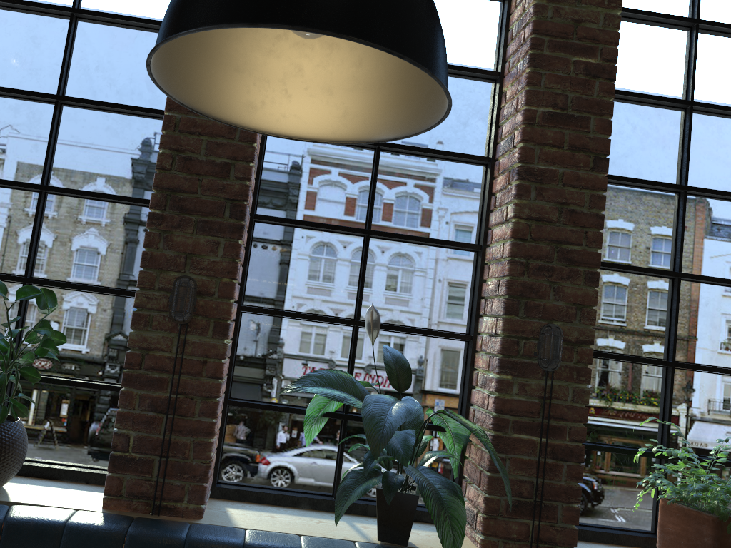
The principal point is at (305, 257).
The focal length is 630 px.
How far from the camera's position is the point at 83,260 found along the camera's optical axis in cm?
231

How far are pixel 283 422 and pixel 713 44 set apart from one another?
2280mm

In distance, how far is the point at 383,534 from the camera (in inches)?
77.5

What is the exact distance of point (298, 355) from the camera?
2.33m

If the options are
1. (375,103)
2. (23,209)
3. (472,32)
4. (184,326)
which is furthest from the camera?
(472,32)

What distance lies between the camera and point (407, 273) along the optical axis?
238 cm

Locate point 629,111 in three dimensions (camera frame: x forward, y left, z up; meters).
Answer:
(2.50, -1.28, 0.58)

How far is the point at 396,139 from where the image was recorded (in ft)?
4.18

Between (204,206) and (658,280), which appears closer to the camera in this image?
(204,206)

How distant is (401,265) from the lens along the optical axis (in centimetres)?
238

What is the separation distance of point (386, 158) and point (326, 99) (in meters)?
1.10

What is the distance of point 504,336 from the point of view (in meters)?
2.10

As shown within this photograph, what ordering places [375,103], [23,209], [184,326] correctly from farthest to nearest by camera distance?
[23,209] → [184,326] → [375,103]

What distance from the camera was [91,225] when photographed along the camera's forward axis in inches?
91.7

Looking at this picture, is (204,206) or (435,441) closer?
(204,206)

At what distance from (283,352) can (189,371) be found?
427 mm

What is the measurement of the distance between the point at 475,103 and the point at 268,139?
82cm

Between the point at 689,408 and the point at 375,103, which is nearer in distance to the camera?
the point at 375,103

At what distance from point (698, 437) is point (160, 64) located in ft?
7.86

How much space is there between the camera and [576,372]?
2090 millimetres

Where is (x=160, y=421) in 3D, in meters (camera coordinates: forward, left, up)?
(1.99, 0.46, -0.52)

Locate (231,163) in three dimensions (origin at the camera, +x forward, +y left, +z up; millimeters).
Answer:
(2101, 248, 317)

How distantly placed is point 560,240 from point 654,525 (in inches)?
45.9
